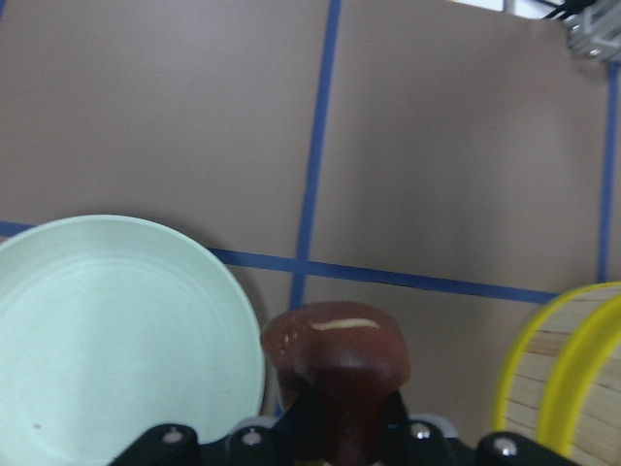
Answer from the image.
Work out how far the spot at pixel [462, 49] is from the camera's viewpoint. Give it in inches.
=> 14.6 inches.
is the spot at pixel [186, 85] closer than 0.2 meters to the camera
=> No.
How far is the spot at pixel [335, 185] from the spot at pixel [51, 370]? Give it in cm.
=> 22.5 centimeters.
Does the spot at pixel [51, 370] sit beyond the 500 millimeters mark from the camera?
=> No.
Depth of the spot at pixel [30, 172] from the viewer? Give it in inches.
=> 11.9 inches.
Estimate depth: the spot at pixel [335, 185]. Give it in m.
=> 0.336 meters.
